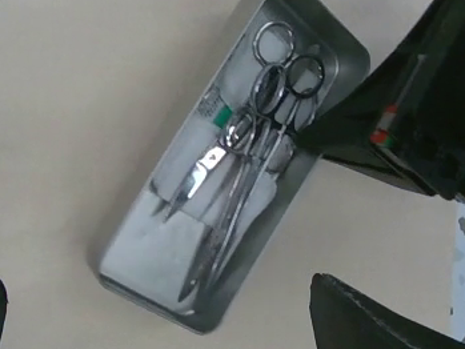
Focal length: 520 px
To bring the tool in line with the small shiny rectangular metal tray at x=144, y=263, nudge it left.
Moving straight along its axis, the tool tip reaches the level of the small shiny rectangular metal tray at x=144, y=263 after 11 cm.
